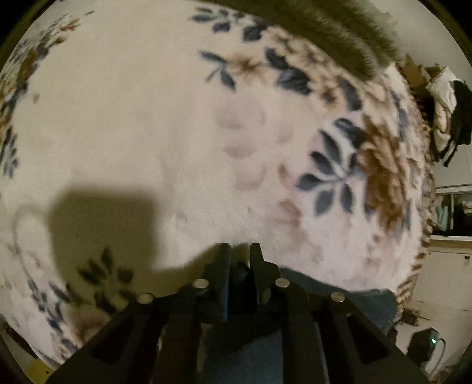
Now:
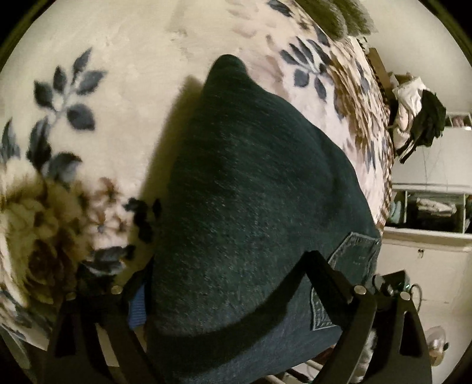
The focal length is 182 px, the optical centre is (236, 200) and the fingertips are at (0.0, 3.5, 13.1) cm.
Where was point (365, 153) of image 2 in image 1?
[396, 228]
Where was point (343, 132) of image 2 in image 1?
[370, 229]
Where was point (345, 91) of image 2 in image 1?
[380, 169]
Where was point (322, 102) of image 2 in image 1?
[348, 215]
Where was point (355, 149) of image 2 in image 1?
[384, 235]
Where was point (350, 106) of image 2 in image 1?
[383, 187]
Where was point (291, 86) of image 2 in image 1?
[311, 220]
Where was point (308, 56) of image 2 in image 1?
[335, 158]
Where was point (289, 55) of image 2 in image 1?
[309, 175]
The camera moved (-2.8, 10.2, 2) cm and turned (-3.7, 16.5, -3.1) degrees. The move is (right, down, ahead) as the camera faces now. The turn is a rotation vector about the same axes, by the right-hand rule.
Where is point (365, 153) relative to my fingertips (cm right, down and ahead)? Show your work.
In image 1: (396, 228)
Lens distortion: too large to triangulate
Depth by eye ≈ 20.8 cm
Right of the camera ≈ 18.6 cm
Down from the camera ≈ -6.8 cm
Offset = (right, down, depth) − fingertips = (18.6, -6.8, 20.8) − (0.0, 3.5, 13.1) = (18.6, -10.3, 7.7) cm
Between the fingers? no
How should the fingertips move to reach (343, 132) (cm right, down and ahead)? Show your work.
In image 1: (370, 229)
Lens distortion: too large to triangulate
Depth by eye ≈ 16.4 cm
Right of the camera ≈ 11.8 cm
Down from the camera ≈ -7.5 cm
Offset = (right, down, depth) − fingertips = (11.8, -7.5, 16.4) − (0.0, 3.5, 13.1) = (11.8, -11.0, 3.3) cm
Between the fingers? no
